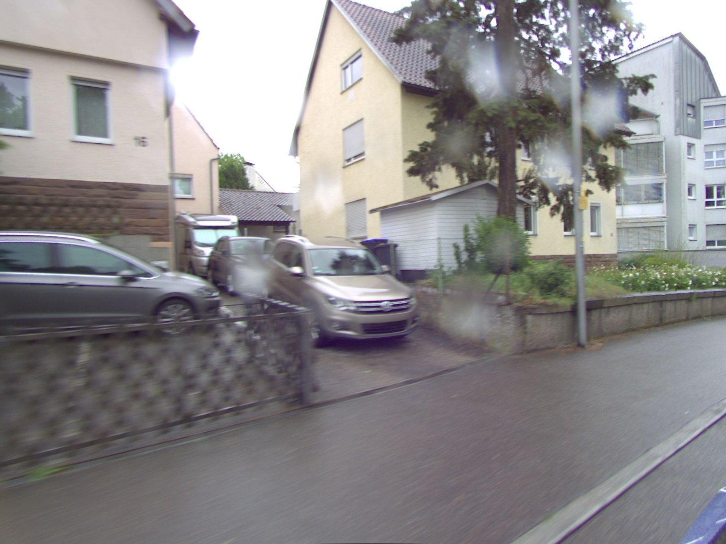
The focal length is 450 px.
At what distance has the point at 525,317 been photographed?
698cm

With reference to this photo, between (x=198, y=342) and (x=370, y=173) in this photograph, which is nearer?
(x=198, y=342)

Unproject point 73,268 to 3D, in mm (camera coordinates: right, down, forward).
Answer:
(-4838, -60, 7661)

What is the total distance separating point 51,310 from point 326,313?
3.98 meters

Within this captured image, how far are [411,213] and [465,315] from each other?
384 centimetres

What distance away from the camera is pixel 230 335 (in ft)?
25.3

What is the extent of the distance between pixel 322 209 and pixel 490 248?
40.3 ft

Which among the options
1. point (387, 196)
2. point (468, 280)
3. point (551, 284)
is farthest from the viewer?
point (387, 196)

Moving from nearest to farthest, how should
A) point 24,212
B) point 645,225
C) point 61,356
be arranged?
point 61,356, point 24,212, point 645,225

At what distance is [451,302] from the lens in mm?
8096

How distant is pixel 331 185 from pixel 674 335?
1347 centimetres

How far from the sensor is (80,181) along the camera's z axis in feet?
33.8

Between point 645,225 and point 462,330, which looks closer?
point 462,330

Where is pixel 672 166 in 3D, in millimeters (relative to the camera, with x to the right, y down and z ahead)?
(21041, -6923, 30031)

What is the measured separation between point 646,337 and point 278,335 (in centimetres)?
712

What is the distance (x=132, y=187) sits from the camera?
35.5ft

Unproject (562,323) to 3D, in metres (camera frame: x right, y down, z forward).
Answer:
(3.41, 0.84, 7.62)

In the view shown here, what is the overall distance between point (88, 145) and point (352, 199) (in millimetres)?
9224

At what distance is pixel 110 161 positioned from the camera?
35.0 ft

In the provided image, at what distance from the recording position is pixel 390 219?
462 inches

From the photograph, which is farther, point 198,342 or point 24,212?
point 24,212

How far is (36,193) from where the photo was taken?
9.91 metres

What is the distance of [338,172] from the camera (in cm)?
1851
